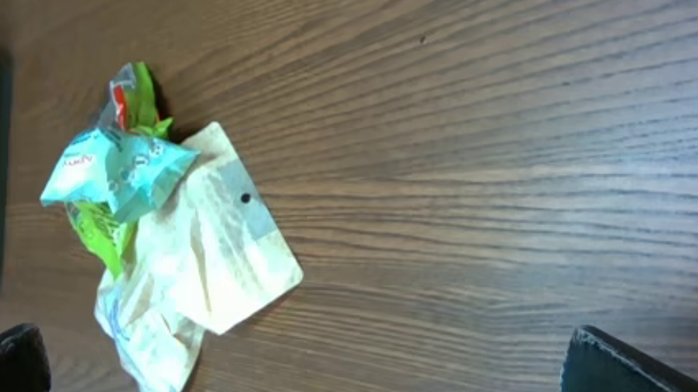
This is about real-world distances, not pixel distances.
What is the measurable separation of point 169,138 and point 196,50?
0.272 ft

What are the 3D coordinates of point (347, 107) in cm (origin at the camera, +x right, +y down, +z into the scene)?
(-0.2, -6.1, 36.6)

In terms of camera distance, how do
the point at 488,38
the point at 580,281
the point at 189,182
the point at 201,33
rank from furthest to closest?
the point at 201,33
the point at 189,182
the point at 488,38
the point at 580,281

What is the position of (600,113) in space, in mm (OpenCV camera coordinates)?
(128, -43, 283)

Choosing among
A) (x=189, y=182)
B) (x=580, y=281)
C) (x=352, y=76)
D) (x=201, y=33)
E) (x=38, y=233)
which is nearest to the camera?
(x=580, y=281)

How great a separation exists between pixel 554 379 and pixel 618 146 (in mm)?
124

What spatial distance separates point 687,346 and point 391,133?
0.617 ft

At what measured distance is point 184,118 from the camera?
1.502ft

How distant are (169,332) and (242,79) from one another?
0.692 ft

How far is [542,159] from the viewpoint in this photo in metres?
0.30

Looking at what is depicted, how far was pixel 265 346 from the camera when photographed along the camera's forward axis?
0.40 metres

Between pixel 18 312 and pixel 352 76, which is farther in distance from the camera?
pixel 18 312

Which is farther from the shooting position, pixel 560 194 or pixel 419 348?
pixel 419 348

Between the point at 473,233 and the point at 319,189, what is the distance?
0.11 meters

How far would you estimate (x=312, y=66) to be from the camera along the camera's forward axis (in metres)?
0.38

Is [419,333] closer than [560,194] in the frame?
No

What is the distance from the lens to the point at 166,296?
404mm

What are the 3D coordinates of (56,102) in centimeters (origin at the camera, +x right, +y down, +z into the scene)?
(-33.8, -10.8, 58.2)

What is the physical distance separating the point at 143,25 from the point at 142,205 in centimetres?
21.3

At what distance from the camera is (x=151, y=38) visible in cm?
48.8

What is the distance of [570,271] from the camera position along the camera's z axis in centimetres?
28.9

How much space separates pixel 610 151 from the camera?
280mm

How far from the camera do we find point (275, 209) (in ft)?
1.31
